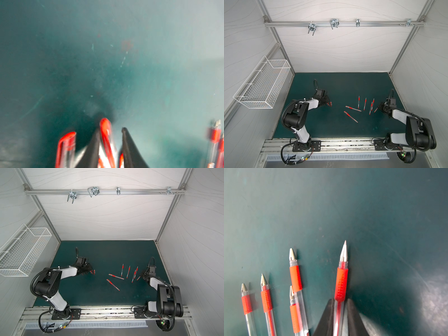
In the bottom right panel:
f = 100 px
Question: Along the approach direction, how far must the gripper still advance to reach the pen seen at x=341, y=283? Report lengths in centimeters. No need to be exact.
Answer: 1 centimeter

